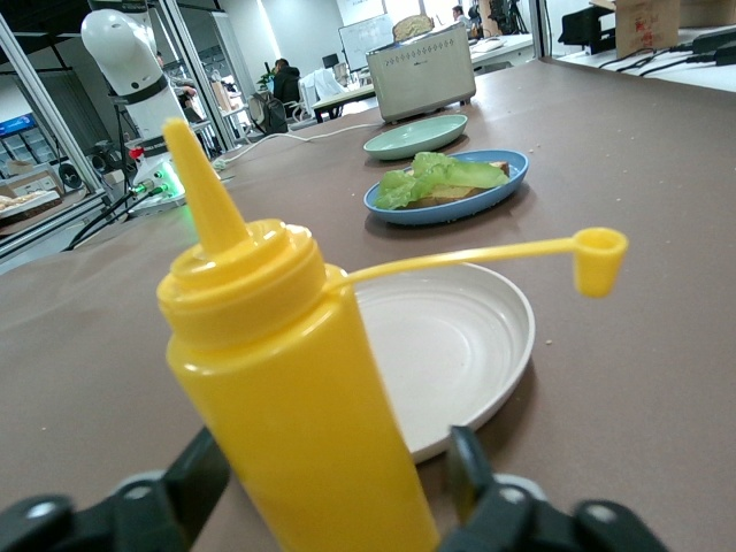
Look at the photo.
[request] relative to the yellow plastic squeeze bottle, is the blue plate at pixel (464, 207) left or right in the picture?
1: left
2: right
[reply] 2
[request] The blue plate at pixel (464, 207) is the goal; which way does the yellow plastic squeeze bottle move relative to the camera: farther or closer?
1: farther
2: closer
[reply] 1
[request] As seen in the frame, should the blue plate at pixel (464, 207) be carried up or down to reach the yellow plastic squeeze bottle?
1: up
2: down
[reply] 2
